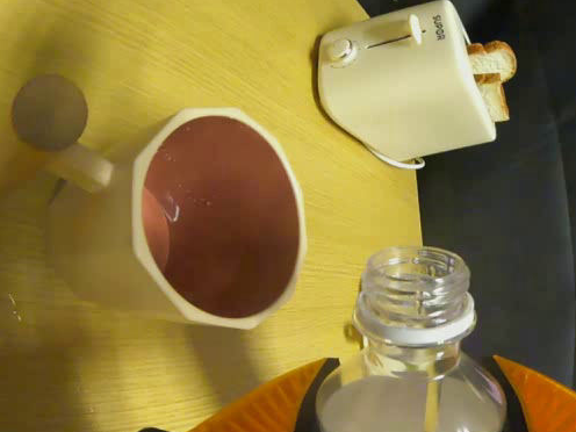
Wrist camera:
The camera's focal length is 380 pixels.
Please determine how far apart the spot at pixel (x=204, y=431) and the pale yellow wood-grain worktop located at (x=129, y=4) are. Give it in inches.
10.6
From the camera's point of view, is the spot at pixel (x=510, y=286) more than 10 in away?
yes
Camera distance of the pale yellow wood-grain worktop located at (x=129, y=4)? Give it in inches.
8.1
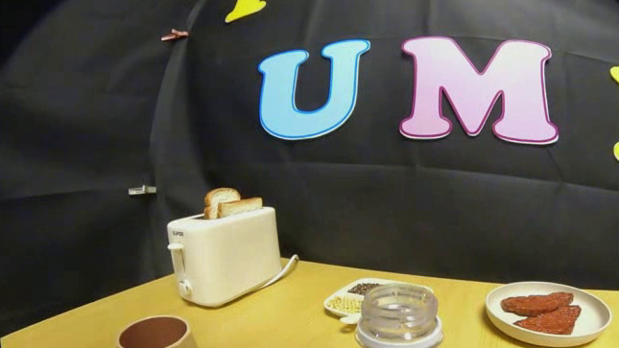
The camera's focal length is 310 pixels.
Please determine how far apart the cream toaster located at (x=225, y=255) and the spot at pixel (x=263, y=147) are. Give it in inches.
16.8
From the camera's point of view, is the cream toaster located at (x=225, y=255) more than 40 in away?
no
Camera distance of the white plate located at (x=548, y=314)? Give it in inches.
12.3
